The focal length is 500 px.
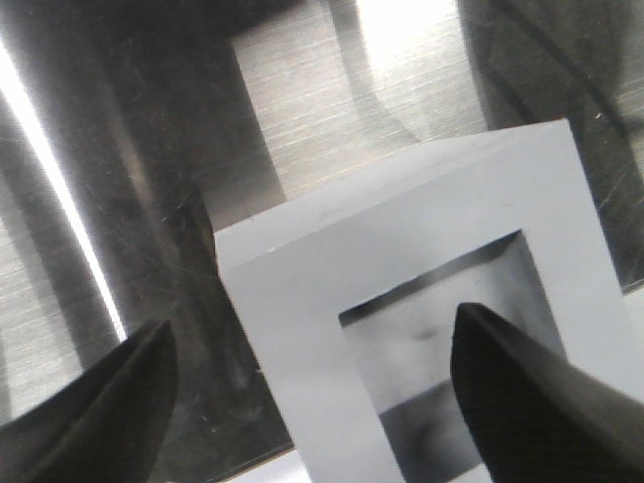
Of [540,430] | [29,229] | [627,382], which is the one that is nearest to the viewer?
[540,430]

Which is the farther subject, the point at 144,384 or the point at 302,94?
the point at 302,94

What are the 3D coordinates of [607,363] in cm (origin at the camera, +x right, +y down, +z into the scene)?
(7.9, 3.8, 13.4)

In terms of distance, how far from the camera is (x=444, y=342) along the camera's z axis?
0.14 m

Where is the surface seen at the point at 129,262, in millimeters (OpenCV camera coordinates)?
(-65, 15, 177)

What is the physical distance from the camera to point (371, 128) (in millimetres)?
193

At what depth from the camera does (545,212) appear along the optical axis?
12.6 centimetres

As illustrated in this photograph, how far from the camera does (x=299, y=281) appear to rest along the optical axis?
0.11m

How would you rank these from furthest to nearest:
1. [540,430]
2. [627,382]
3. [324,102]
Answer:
[324,102] > [627,382] > [540,430]

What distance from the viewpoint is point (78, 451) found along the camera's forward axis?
70 mm

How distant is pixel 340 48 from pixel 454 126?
5.5 cm

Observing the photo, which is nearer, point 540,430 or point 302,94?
point 540,430

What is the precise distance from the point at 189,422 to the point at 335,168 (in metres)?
0.11

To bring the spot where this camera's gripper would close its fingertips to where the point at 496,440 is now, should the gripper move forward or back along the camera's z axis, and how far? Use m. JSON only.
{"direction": "back", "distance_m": 0.021}

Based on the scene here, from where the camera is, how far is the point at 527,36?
20.4cm

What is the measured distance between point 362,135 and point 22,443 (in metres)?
0.15

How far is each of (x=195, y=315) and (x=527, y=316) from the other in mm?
113

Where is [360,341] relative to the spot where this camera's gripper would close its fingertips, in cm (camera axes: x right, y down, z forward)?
(1.3, 0.2, 1.3)

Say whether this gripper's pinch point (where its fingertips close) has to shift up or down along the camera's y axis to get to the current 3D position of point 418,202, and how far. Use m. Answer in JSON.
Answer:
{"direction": "up", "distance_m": 0.034}

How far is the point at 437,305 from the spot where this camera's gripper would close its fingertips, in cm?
3.9

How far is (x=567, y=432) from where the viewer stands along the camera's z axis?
2.92 inches

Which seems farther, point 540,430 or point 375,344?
point 375,344

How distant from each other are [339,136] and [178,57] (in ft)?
0.21

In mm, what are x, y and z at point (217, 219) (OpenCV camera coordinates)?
(-35, 0, 183)

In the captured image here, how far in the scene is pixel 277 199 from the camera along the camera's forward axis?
0.617 feet

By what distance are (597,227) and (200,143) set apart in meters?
0.13

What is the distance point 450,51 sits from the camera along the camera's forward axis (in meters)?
0.20
